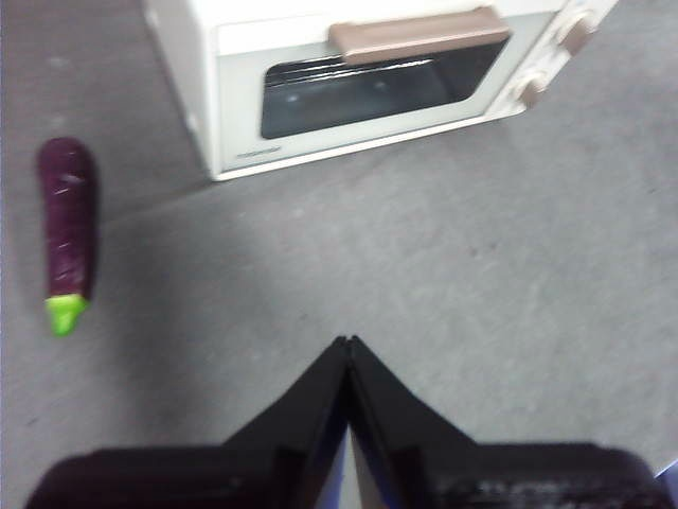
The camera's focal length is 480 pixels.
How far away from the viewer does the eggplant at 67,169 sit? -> 40.0 centimetres.
